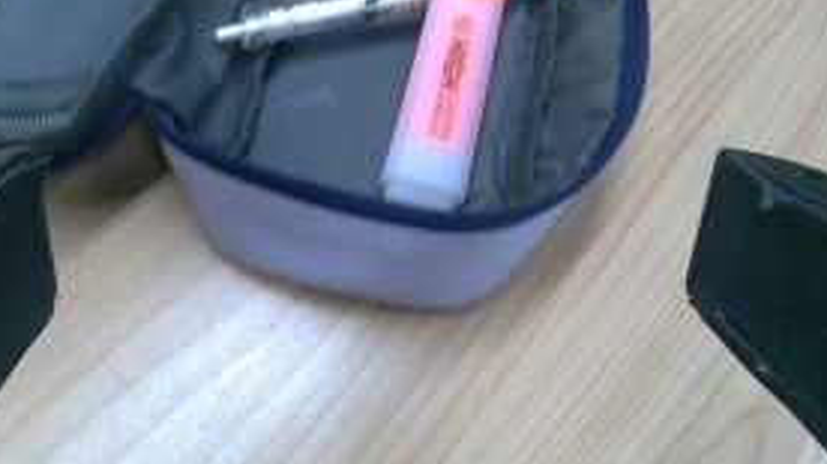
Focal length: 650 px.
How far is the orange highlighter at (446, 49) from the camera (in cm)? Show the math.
True span ~ 2.3 cm
Edges: (421, 43), (491, 61)
Span in the image = sqrt((491 - 421)**2 + (61 - 43)**2) = 72 px
Depth = focal length * true span / span in the image = 650 * 2.3 / 72 = 20.8 cm
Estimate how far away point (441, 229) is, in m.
0.16
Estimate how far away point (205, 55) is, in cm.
21.8
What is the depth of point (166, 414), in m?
0.18
